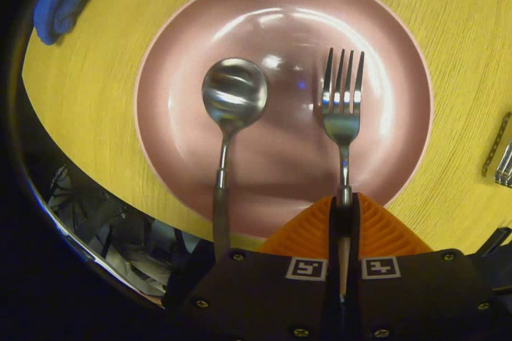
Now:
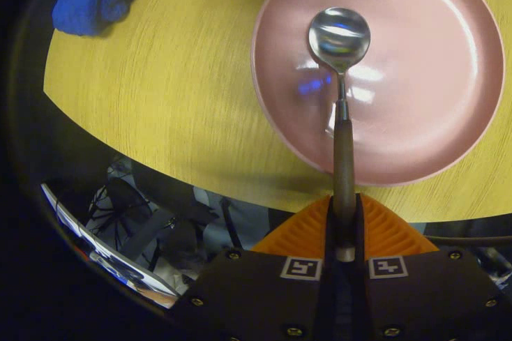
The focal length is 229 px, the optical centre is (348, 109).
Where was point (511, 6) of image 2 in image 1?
[472, 51]
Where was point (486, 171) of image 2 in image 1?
hidden
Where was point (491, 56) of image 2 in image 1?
[415, 118]
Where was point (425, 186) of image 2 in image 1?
hidden
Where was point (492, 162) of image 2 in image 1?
[407, 224]
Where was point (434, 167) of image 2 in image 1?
hidden
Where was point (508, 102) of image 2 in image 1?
[437, 164]
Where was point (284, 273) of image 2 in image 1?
on the gripper
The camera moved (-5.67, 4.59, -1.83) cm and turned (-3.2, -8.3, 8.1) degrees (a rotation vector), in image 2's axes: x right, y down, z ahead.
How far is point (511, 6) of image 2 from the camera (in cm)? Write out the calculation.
Match in image 1: (472, 51)
Lens distortion: too large to triangulate
Depth by eye ≈ 20.4 cm
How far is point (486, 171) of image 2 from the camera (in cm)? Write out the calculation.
Match in image 1: hidden, so can't triangulate
Depth by eye ≈ 22.3 cm
